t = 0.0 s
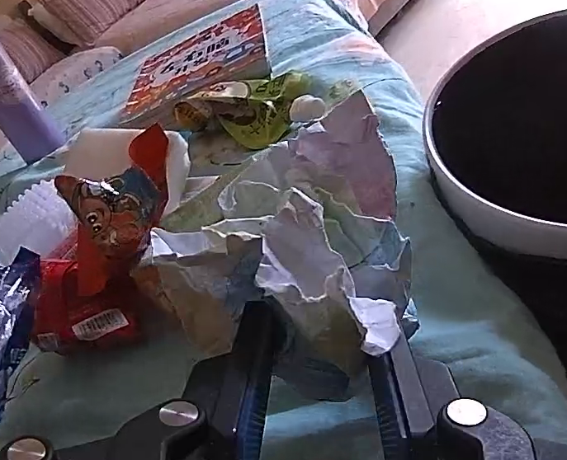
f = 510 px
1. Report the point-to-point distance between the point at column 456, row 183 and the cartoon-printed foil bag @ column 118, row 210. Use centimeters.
15.7 cm
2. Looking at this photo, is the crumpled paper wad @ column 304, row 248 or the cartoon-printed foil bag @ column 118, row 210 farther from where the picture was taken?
The cartoon-printed foil bag
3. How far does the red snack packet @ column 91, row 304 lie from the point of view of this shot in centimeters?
26.7 cm
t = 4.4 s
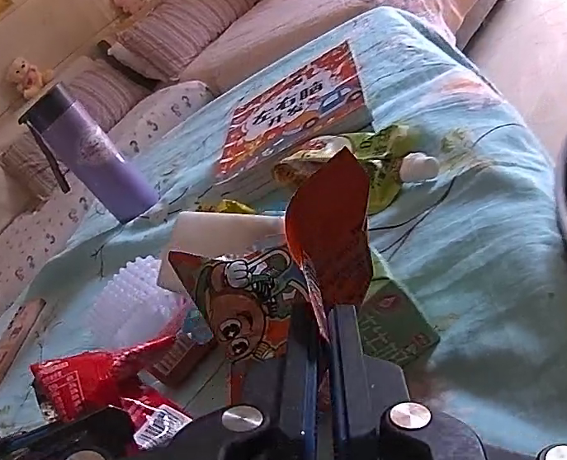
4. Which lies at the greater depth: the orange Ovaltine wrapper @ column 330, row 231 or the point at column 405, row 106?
The point at column 405, row 106
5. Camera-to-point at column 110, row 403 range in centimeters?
19.4 cm
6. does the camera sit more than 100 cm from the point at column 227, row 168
No
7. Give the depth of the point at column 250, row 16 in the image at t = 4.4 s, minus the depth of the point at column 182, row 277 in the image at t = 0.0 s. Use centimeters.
210.1 cm
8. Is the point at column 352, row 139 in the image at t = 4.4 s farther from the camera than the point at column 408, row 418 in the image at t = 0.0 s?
Yes
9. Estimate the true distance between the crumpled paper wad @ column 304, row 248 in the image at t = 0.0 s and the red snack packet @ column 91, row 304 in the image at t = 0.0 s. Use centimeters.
19.4 cm
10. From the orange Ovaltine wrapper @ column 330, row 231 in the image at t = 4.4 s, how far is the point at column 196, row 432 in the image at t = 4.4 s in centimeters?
7.6 cm
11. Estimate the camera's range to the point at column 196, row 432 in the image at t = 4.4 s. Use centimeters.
7.8 cm
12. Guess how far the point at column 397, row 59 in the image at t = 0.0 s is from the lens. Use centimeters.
148.0 cm
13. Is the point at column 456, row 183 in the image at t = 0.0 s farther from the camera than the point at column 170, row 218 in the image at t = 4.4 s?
No
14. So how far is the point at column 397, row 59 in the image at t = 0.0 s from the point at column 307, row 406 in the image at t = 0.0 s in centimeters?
146.0 cm
